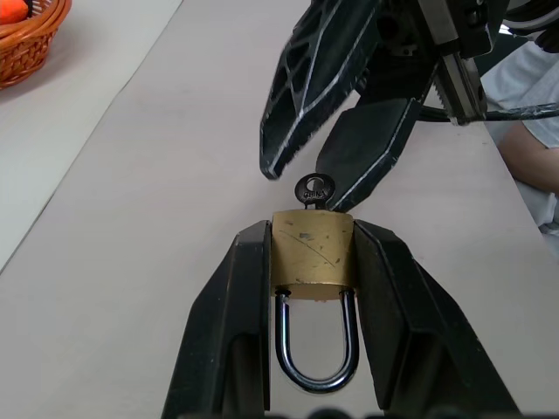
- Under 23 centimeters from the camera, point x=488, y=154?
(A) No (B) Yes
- (A) No
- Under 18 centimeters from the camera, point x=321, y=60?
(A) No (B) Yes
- (B) Yes
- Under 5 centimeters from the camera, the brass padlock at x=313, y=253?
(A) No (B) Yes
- (A) No
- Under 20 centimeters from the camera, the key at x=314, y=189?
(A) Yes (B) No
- (A) Yes
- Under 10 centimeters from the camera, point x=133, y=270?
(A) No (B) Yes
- (A) No
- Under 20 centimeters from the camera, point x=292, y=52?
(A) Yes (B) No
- (A) Yes
